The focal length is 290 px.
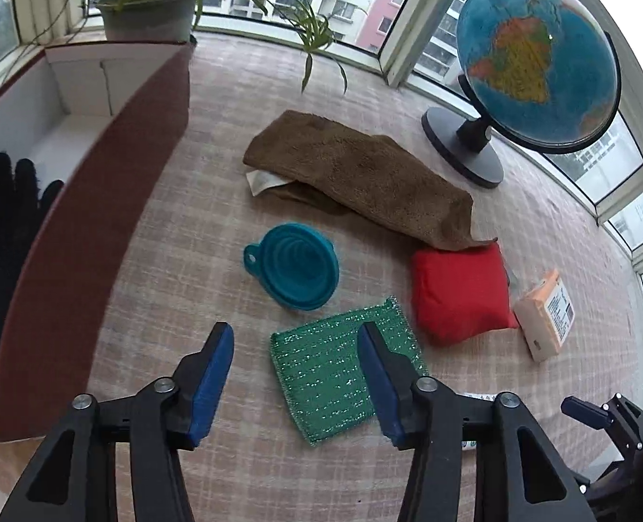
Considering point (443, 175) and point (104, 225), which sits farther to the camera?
point (443, 175)

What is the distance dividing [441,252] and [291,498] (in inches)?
9.56

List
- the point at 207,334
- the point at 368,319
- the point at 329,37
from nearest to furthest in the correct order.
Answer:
1. the point at 207,334
2. the point at 368,319
3. the point at 329,37

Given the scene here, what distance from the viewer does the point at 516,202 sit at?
42.9 cm

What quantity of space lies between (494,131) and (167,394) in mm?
699

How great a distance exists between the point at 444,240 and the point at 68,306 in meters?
0.297

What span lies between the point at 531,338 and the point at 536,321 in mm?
25

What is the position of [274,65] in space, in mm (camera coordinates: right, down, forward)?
(-65, -296, 366)

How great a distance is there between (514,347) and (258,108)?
424 millimetres

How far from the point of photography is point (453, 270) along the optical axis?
246 mm

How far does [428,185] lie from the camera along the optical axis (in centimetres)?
25.6

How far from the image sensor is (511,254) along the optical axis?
1.167 feet

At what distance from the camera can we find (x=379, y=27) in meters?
0.392

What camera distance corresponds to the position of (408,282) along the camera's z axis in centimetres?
27.1

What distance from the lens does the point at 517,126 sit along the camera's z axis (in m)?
0.288

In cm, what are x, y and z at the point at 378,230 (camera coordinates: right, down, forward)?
(5.7, -2.9, 28.5)

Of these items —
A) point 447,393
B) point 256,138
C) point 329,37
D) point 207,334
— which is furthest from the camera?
point 329,37

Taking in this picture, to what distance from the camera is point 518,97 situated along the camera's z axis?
0.240m

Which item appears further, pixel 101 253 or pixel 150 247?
pixel 150 247

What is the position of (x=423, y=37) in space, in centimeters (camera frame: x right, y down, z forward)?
(17.6, -35.9, 35.0)

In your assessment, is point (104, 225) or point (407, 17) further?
point (407, 17)

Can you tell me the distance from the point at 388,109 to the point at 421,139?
0.228 ft

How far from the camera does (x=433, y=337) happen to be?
0.758 ft
